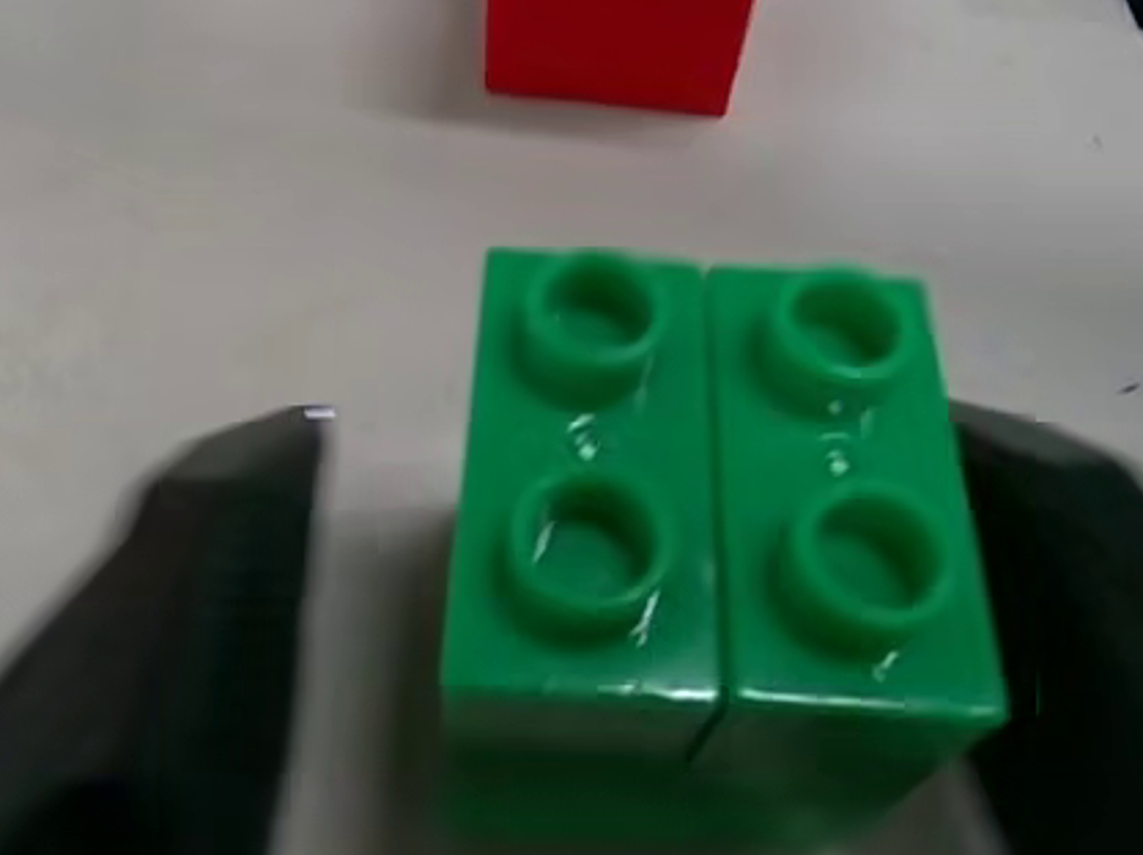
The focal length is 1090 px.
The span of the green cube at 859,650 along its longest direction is 4.3 cm.
